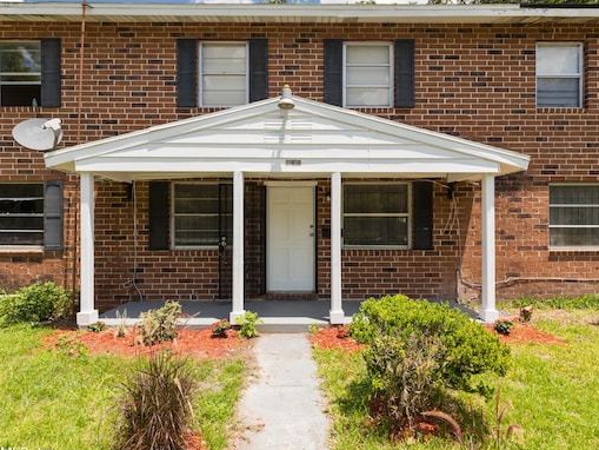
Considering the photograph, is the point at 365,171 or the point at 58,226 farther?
the point at 58,226

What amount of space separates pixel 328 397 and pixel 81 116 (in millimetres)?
7175

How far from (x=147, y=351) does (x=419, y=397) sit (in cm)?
348

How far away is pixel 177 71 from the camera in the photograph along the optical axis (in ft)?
26.0

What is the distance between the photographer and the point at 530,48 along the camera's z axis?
790 cm

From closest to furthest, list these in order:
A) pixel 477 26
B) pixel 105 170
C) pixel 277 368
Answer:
1. pixel 277 368
2. pixel 105 170
3. pixel 477 26

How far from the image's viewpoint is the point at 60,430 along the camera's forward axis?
3487 mm

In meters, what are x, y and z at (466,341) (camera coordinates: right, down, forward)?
(1.46, 1.01, 3.41)

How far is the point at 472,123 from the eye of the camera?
7.91 metres

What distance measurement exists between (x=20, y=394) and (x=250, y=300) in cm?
404

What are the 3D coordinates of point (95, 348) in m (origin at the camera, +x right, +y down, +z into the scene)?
(-2.84, 1.71, 5.50)

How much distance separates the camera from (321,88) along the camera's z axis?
7930 mm

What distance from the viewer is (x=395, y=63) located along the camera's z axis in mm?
7948

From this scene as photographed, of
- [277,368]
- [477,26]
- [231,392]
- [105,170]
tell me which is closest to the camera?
[231,392]

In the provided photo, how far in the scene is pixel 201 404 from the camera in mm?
3847

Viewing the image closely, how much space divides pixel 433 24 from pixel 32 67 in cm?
827

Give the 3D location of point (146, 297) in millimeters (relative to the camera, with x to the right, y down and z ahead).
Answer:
(-3090, 1463, 7961)

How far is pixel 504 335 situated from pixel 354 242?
10.4 ft

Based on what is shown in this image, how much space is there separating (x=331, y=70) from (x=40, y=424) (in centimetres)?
723

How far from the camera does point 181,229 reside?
8.07 meters

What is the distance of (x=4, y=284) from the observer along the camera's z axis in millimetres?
7944

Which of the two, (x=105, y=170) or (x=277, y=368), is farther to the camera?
(x=105, y=170)

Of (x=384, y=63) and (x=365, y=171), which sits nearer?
(x=365, y=171)
